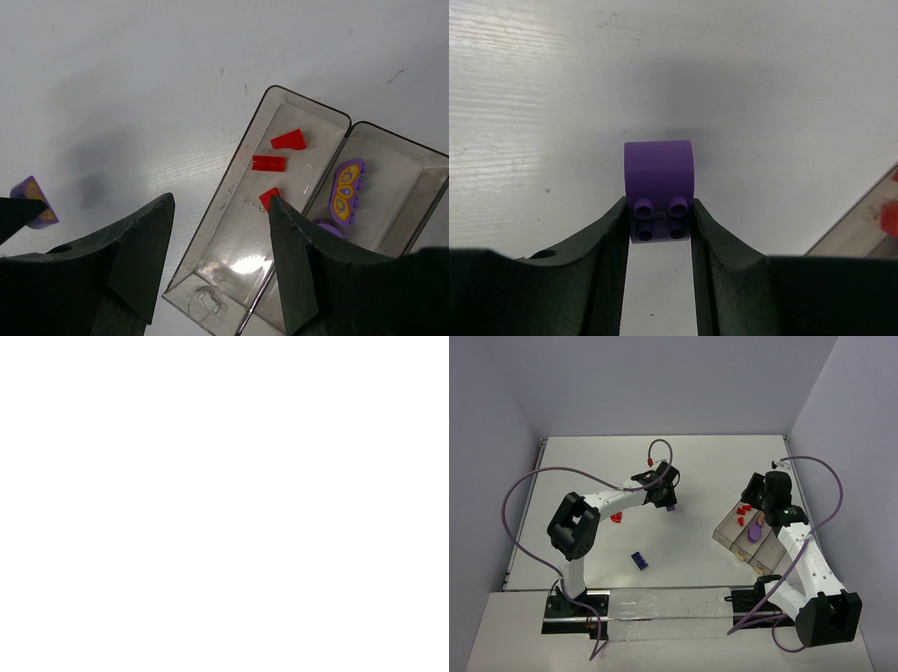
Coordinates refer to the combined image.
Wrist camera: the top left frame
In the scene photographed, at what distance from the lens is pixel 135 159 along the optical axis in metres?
0.353

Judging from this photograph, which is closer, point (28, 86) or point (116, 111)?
point (116, 111)

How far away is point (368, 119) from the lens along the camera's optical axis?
0.906ft

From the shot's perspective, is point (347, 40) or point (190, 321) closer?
point (347, 40)

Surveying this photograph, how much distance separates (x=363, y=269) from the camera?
0.043m

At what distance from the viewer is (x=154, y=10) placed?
1.151 ft

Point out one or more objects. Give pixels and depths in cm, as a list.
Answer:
- tray (232, 242): 31.4 cm

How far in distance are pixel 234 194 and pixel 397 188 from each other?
0.165 m

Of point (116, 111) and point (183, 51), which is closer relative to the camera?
point (183, 51)

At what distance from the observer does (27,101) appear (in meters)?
0.411

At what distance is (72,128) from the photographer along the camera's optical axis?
0.385 m

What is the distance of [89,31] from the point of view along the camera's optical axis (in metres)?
0.381

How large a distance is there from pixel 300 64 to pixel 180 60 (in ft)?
0.472

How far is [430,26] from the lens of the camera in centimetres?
26.2

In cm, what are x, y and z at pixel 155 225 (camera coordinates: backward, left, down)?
(-11.4, 3.1, 2.4)

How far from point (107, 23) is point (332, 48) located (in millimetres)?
296

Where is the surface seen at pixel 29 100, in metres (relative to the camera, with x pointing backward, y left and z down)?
(-0.410, 0.301, -0.100)

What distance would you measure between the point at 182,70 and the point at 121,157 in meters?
0.138
